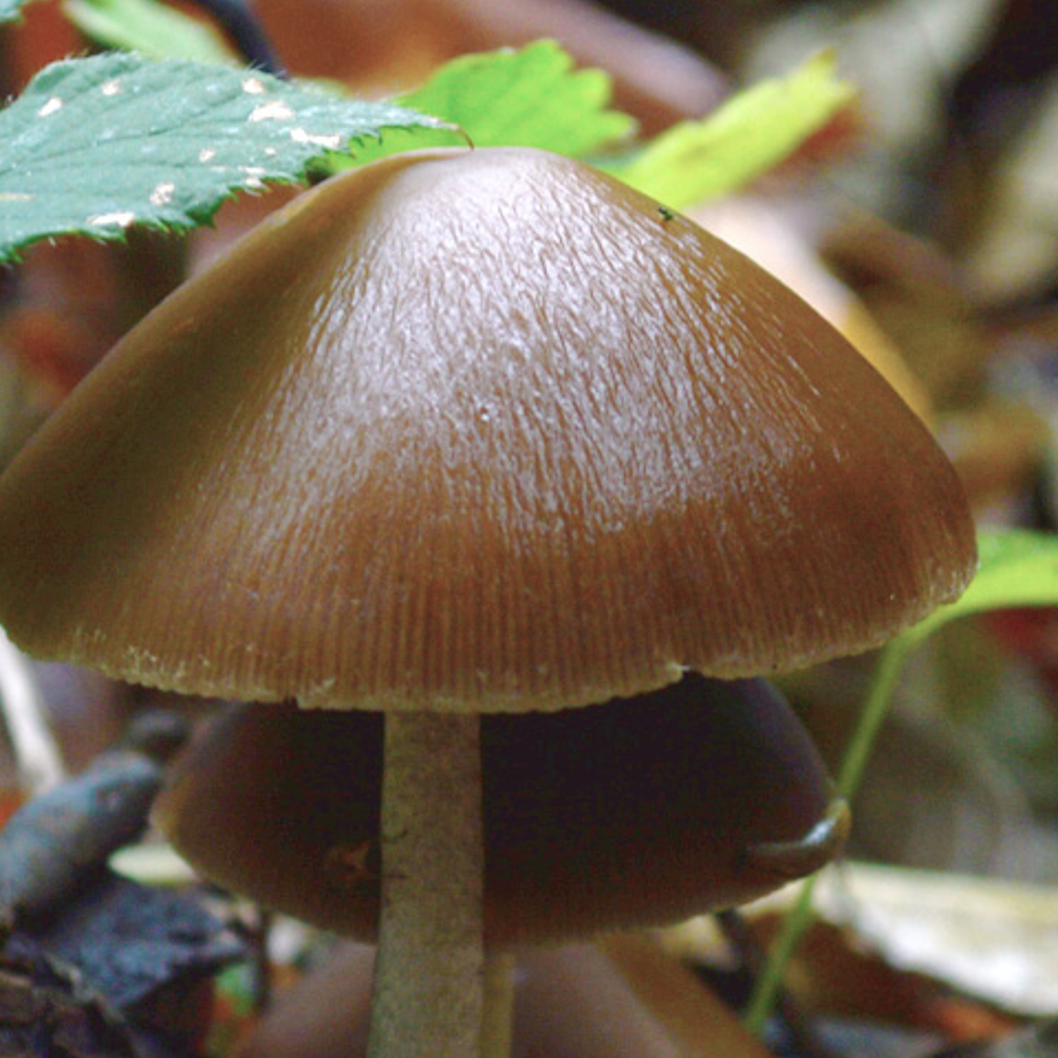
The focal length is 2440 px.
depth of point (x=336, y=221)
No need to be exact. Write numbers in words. ten centimetres
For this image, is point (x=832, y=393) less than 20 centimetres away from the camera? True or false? true
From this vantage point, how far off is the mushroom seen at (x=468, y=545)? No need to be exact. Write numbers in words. nine centimetres
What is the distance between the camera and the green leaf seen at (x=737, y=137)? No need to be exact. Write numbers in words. twelve centimetres
